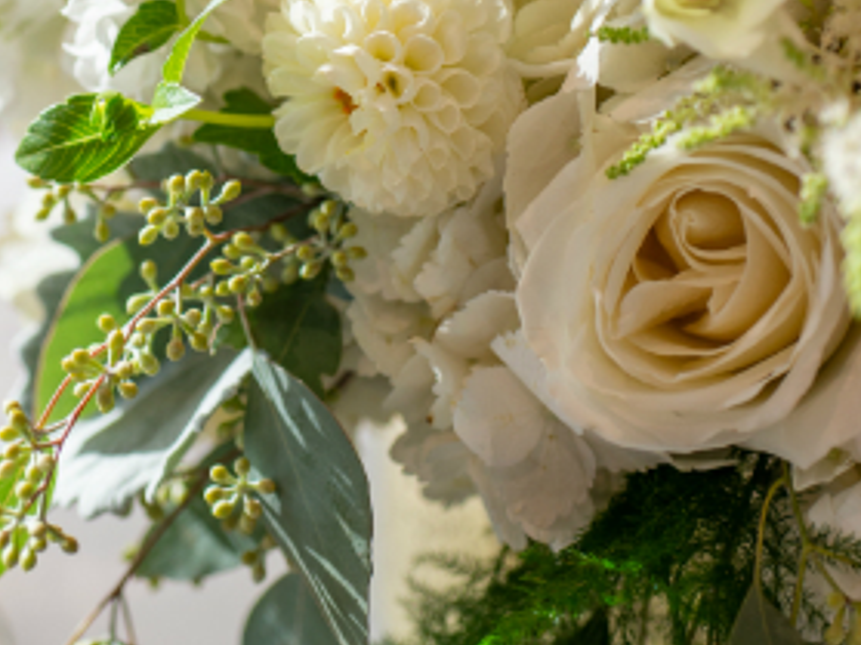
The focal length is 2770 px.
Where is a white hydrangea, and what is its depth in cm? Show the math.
Position in the image: (464, 374)
Opposite edges: (396, 226), (541, 541)
Span in the image = sqrt((541 - 396)^2 + (541 - 226)^2) = 347 px
Physical span: about 6.6 cm
Distance = focal length * physical span / span in the image = 2770 * 6.6 / 347 = 52.7 cm
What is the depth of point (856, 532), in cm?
50.2
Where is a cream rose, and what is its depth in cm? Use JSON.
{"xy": [692, 303], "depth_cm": 52.1}
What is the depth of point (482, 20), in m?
0.520
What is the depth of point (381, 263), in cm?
54.4
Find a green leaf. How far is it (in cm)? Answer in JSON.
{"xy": [313, 498], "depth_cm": 53.7}
